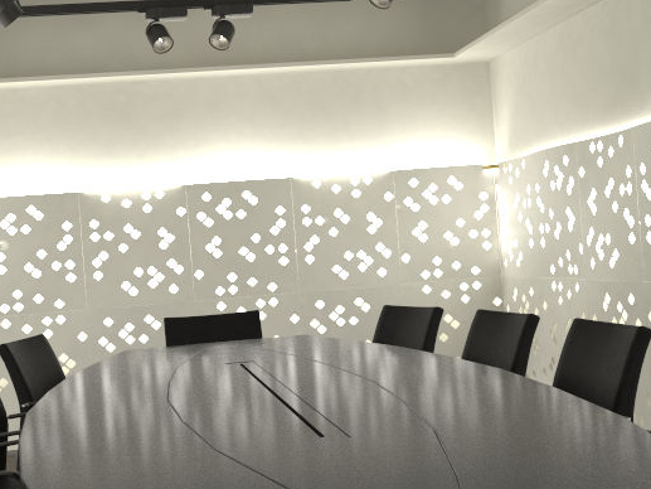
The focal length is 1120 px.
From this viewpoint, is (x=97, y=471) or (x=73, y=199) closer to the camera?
(x=97, y=471)

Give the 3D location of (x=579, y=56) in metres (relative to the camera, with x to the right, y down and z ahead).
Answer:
(1.21, -0.90, 5.42)

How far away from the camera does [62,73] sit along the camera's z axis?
625 cm

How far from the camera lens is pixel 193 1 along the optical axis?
15.5ft

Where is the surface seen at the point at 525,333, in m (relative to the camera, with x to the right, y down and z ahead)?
(0.60, 0.27, 3.42)

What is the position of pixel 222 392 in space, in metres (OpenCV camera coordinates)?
(-0.26, 0.38, 2.84)

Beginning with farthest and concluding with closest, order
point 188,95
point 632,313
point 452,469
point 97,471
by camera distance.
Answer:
point 188,95
point 632,313
point 97,471
point 452,469

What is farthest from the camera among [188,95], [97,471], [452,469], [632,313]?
[188,95]

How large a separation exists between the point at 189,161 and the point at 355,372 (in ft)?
11.5

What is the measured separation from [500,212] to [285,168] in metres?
1.26

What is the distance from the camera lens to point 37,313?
20.0 feet

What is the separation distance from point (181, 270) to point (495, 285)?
182cm

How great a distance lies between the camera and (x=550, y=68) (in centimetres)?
578

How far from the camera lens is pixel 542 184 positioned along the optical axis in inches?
228

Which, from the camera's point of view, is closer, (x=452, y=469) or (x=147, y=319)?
(x=452, y=469)

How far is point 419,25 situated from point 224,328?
266 cm

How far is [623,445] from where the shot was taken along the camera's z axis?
181 centimetres

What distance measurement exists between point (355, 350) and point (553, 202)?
7.58 ft

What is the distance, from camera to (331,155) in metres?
6.51

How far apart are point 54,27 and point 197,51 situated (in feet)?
2.66

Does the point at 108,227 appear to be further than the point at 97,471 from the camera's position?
Yes

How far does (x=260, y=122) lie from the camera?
21.1ft

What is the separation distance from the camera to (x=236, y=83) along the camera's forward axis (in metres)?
6.42
